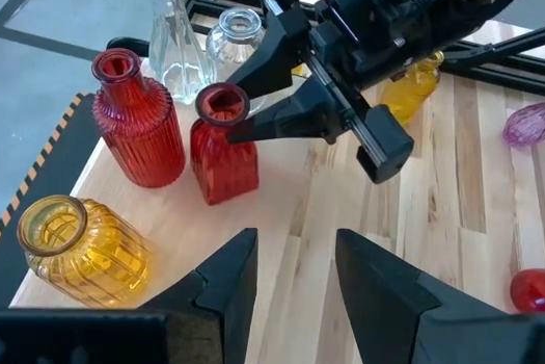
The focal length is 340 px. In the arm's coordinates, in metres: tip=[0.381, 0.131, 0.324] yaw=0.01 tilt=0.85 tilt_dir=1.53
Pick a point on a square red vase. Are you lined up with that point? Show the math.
Square red vase: at (222, 151)
Spot straight below the gripper: (264, 333)
Offset right in the picture ≈ -0.040 m
Offset up in the picture ≈ 0.106 m
Picture right, in the arm's axes = (cos(yaw), sin(yaw)) = (cos(0.01), sin(0.01)) = (1.000, 0.010)
Picture up, in the arm's axes = (-sin(yaw), cos(yaw)) = (-0.010, 1.000)
Move = offset right × picture right + offset up × picture up = -0.040 × (1.000, 0.010) + 0.106 × (-0.010, 1.000) = (-0.041, 0.106) m
New position = tip + move = (0.381, 0.131) + (-0.041, 0.106) = (0.340, 0.237) m
Length of the move = √((-0.041)² + 0.106²) = 0.114 m
Lined up (within 0.02 m)? 0.114 ≥ 0.02, so no
